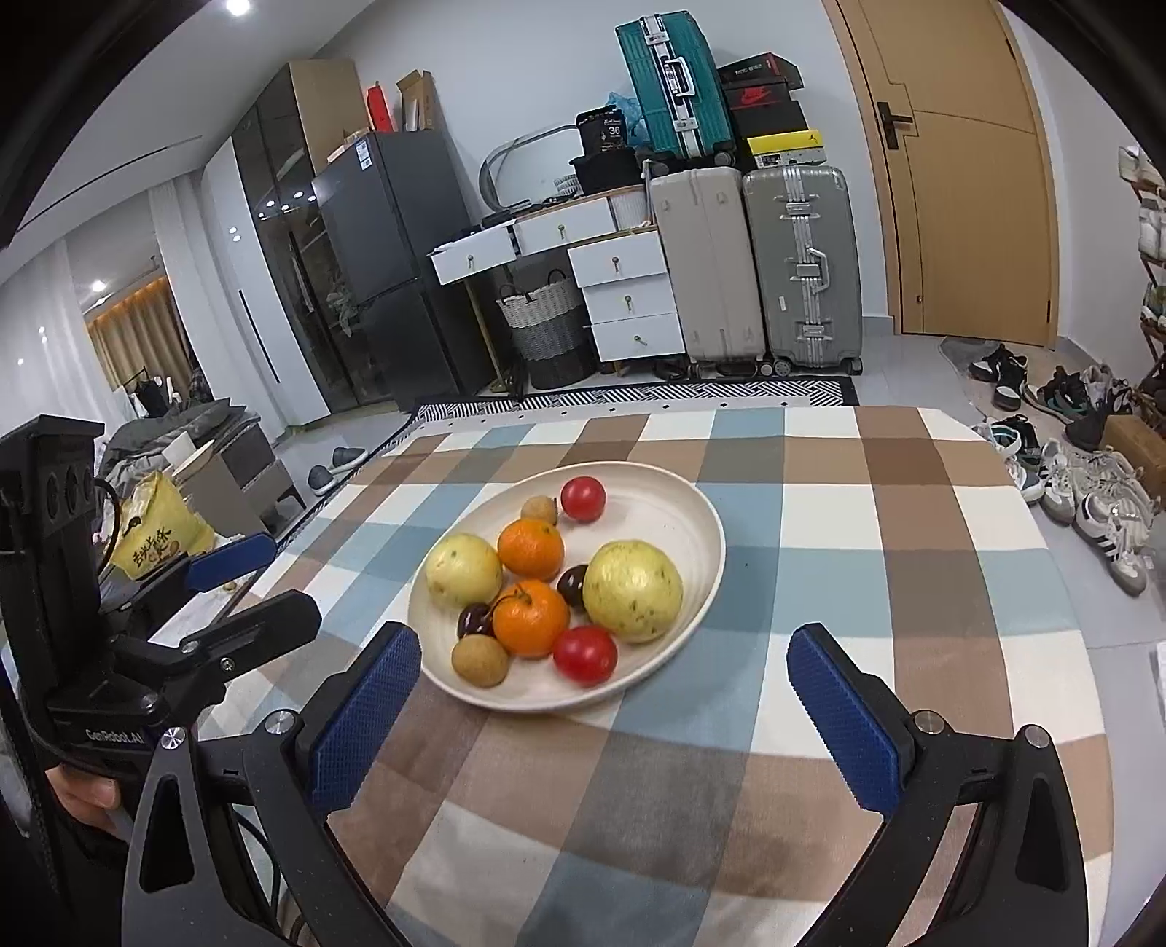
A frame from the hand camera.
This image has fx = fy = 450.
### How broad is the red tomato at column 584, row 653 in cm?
~3 cm

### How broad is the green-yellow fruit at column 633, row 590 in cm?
~5 cm

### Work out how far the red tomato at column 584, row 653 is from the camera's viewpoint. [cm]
~22 cm

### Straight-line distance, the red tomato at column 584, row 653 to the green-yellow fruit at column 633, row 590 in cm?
~4 cm

